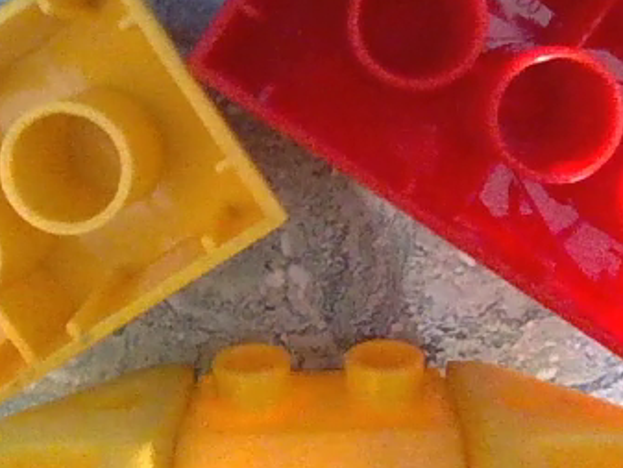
If this photo were turned upside down, would the red lego brick seen at x=431, y=21 show up to the left or right of the orange lego seen at x=45, y=178?
a: right
b: left
b
To grab the orange lego seen at x=45, y=178 from the side while staying clear of the red lego brick seen at x=431, y=21, approach from its right or left side, camera's view?
a: left
b: right
a
